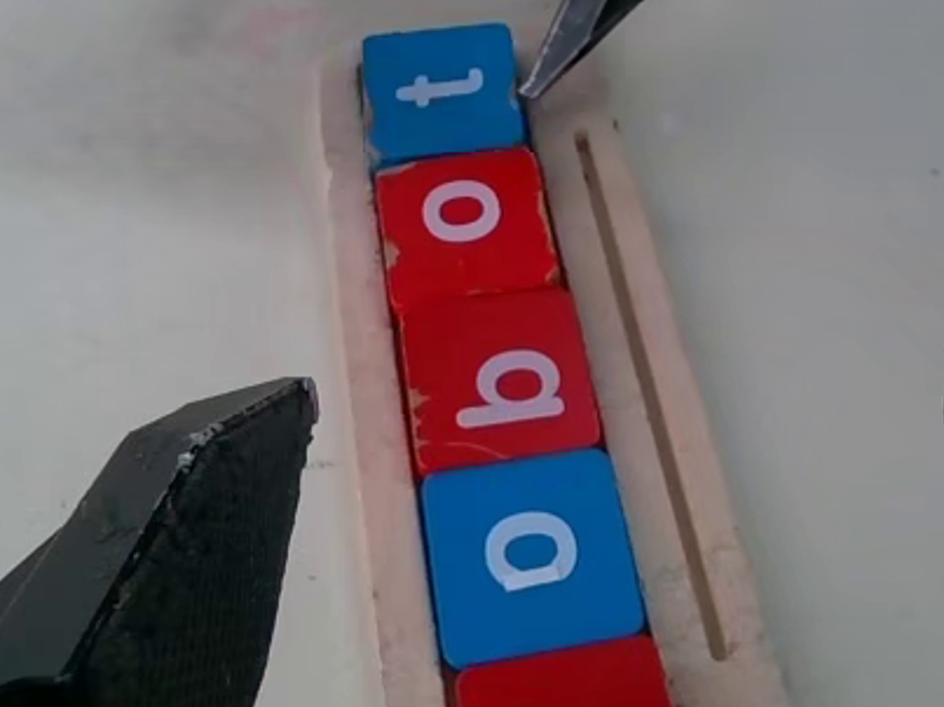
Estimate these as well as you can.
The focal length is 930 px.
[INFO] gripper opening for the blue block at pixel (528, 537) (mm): 31
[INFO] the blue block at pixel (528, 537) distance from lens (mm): 145
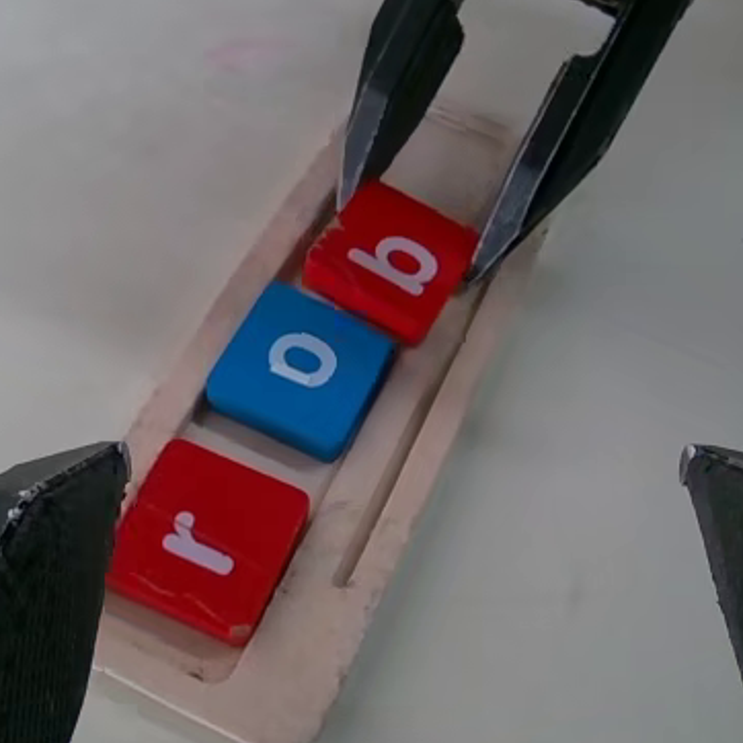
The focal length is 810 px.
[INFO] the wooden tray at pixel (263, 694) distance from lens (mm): 139
